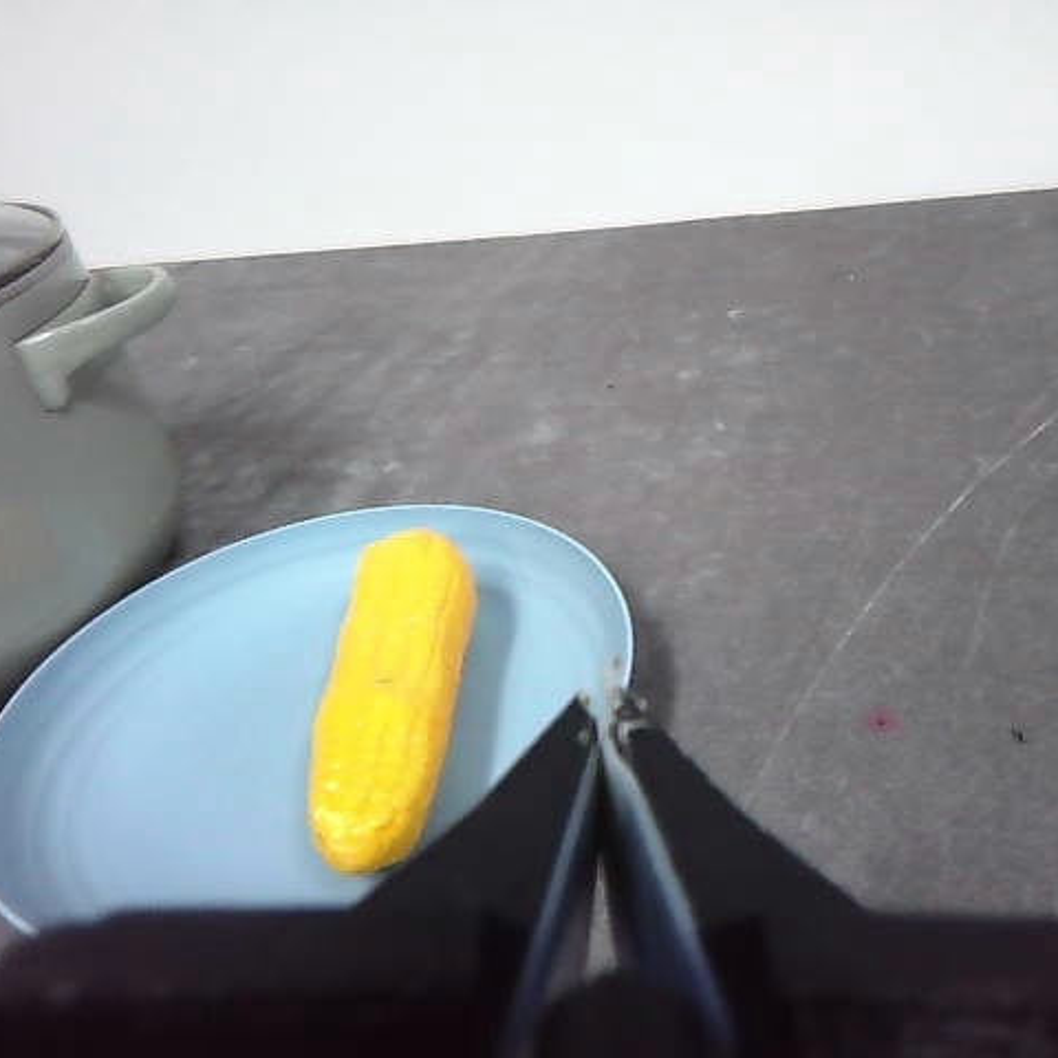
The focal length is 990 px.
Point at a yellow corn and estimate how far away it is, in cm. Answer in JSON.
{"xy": [382, 726], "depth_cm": 26.7}
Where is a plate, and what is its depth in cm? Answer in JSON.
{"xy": [137, 781], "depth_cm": 30.4}
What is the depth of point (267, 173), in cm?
78.7
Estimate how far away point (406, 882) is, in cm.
8.3
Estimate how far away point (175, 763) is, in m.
0.31
